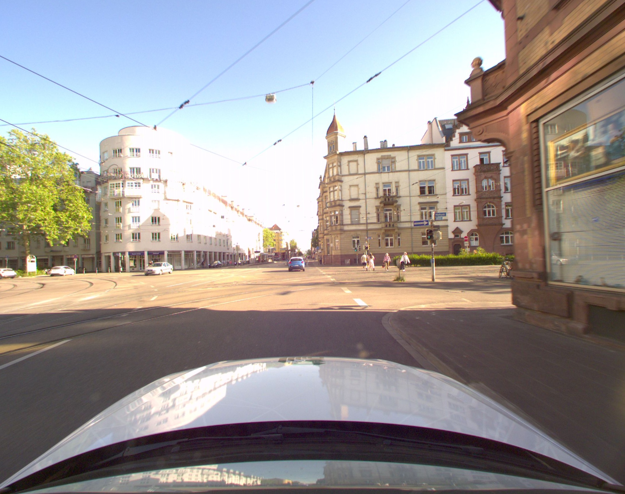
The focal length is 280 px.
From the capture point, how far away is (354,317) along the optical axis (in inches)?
274

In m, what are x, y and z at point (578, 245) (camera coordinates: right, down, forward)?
(4.65, -0.02, 5.17)

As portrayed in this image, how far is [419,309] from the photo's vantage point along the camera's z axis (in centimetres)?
790

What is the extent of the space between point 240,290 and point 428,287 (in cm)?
882

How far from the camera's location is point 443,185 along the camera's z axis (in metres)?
43.4

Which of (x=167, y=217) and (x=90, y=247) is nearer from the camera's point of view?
(x=167, y=217)

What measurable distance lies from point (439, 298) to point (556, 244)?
510 cm

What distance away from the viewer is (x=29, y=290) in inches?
675

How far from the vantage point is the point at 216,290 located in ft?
43.9

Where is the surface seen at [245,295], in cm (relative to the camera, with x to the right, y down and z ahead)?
(-275, 195, 1109)

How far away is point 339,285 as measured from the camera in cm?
1436

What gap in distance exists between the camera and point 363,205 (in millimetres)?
44568

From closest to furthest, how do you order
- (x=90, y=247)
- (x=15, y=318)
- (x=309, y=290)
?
1. (x=15, y=318)
2. (x=309, y=290)
3. (x=90, y=247)

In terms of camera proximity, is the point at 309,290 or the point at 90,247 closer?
the point at 309,290

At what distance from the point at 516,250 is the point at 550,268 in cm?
71

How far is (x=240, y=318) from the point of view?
22.6ft

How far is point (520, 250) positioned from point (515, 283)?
70 cm

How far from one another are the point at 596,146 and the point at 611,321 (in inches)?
105

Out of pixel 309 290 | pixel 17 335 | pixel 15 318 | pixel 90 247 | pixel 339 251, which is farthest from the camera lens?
pixel 90 247

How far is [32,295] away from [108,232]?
3803 cm

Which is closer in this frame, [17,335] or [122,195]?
[17,335]

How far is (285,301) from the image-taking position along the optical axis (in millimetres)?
9533

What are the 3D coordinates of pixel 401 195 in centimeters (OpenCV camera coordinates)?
(1359, -783, 4385)
